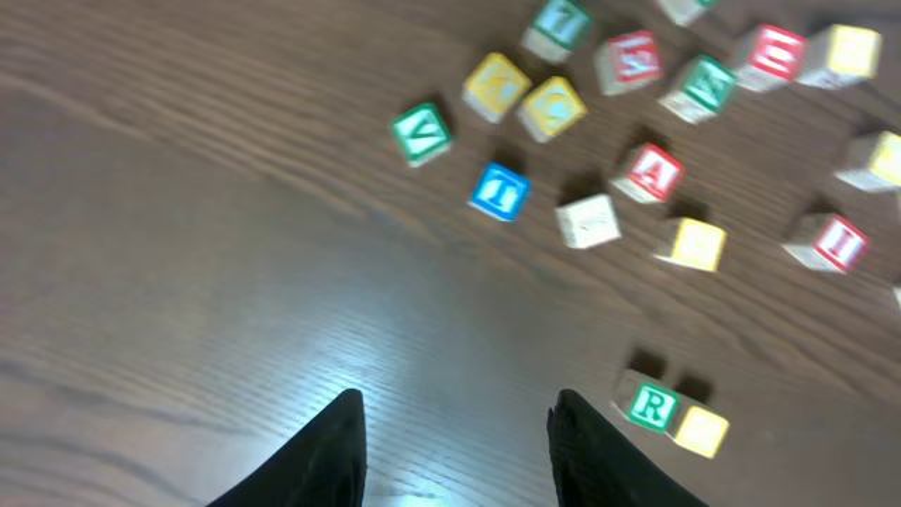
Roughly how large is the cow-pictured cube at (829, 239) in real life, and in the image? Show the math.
Physical size ≈ 4.2 cm
Opposite edges: (810, 268), (844, 218)
Apparent size = √((844 − 810)² + (268 − 218)²) = 60 px
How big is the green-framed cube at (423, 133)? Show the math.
Physical size ≈ 3.3 cm
Opposite edges: (400, 146), (444, 122)
Apparent size = √((444 − 400)² + (146 − 122)²) = 50 px
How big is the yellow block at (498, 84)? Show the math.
Physical size ≈ 3.3 cm
Opposite edges: (478, 66), (516, 100)
Apparent size = √((516 − 478)² + (100 − 66)²) = 51 px
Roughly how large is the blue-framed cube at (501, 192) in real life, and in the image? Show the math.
Physical size ≈ 3.3 cm
Opposite edges: (478, 181), (523, 203)
Apparent size = √((523 − 478)² + (203 − 181)²) = 50 px
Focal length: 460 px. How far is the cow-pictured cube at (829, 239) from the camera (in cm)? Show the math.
Distance from the camera = focal length × physical size ÷ apparent size = 460 × 4.2 ÷ 60 = 32.2 cm
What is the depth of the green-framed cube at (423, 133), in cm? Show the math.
Distance from the camera = focal length × physical size ÷ apparent size = 460 × 3.3 ÷ 50 = 30.4 cm
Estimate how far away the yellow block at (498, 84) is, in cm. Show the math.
Distance from the camera = focal length × physical size ÷ apparent size = 460 × 3.3 ÷ 51 = 29.8 cm
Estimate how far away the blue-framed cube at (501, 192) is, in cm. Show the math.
Distance from the camera = focal length × physical size ÷ apparent size = 460 × 3.3 ÷ 50 = 30.4 cm
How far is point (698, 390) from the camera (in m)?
0.349
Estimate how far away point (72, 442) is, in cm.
33.5
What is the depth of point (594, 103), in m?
0.333
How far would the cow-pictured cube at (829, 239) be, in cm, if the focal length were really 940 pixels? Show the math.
Distance from the camera = focal length × physical size ÷ apparent size = 940 × 4.2 ÷ 60 = 65.8 cm
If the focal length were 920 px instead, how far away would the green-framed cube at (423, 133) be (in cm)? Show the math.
Distance from the camera = focal length × physical size ÷ apparent size = 920 × 3.3 ÷ 50 = 60.7 cm
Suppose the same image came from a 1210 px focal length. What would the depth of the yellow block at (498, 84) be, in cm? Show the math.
Distance from the camera = focal length × physical size ÷ apparent size = 1210 × 3.3 ÷ 51 = 78.3 cm
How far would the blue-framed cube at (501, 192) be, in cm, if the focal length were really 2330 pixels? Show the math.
Distance from the camera = focal length × physical size ÷ apparent size = 2330 × 3.3 ÷ 50 = 153.8 cm
